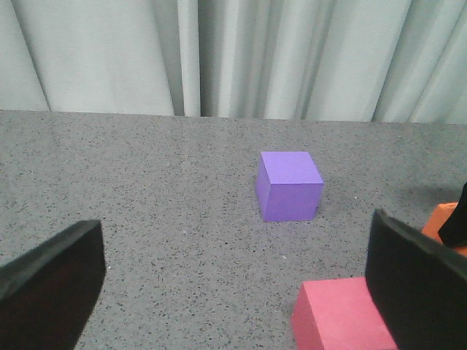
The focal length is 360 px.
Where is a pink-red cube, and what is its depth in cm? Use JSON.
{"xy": [339, 317], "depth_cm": 26.9}
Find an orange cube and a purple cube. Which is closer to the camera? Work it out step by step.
Orange cube: at (446, 218), depth ≈ 35.2 cm
Purple cube: at (290, 185), depth ≈ 39.0 cm
Compare the depths: 35.2 < 39.0
Answer: orange cube
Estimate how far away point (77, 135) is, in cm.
53.1
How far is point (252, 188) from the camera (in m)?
0.468
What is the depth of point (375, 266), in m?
0.093
